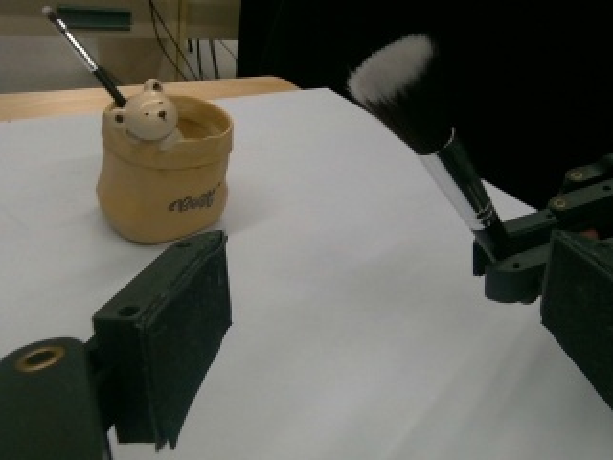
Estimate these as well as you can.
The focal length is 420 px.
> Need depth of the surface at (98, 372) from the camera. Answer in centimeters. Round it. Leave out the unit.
7
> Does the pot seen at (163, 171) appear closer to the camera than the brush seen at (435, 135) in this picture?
No
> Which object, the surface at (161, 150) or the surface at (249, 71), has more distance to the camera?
surface at (249, 71)
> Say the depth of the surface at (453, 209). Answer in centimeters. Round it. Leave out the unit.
42
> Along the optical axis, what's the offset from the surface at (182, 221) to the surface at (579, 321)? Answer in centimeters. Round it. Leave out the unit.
-21
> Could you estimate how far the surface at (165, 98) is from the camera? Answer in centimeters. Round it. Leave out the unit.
24
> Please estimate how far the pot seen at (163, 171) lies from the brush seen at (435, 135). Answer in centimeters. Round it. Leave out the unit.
18
